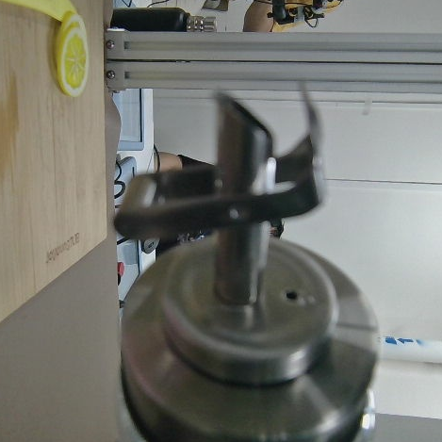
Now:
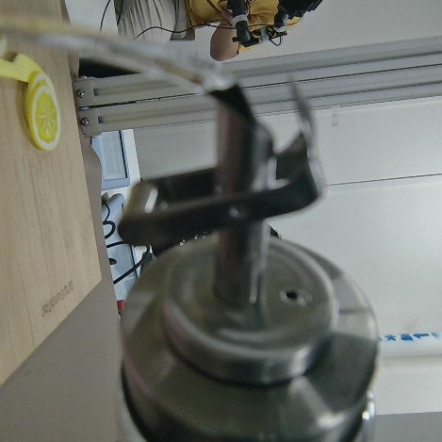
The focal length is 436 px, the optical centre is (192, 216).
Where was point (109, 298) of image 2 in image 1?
[111, 257]
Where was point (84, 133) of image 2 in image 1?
[108, 86]
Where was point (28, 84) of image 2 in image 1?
[61, 23]
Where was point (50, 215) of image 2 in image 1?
[66, 163]
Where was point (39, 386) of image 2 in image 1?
[33, 332]
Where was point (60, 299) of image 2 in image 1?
[65, 249]
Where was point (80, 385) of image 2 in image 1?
[72, 338]
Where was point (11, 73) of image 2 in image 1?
[46, 8]
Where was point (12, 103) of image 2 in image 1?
[43, 40]
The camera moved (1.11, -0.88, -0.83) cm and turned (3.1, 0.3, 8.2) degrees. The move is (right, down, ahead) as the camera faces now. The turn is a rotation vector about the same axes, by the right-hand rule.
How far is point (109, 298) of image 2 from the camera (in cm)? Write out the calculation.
Match in image 1: (111, 257)
Lens distortion: small
Corrected for the turn = (111, 257) rotated by (-3.1, -0.3, -8.2) degrees = (116, 292)
Disparity in x = 116 − 109 = 7 px, too small to triangulate
Depth ≈ 59.1 cm
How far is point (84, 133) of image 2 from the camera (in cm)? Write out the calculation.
Match in image 1: (108, 86)
Lens distortion: small
Corrected for the turn = (108, 86) rotated by (-3.1, -0.3, -8.2) degrees = (91, 124)
Disparity in y = 124 − 133 = -9 px, too small to triangulate
Depth ≈ 53.7 cm
